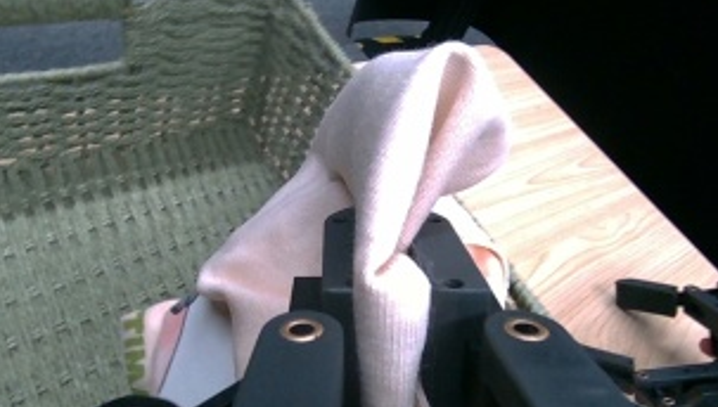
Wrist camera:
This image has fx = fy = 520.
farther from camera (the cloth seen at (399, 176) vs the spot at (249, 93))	The spot at (249, 93).
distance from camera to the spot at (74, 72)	27.1 centimeters.
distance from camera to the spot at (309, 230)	15.2 centimeters.
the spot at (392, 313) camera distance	8.1 centimeters.
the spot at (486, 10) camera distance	157.7 centimeters.
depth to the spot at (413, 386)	8.4 centimeters.
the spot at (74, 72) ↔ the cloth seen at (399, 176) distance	25.0 centimeters.
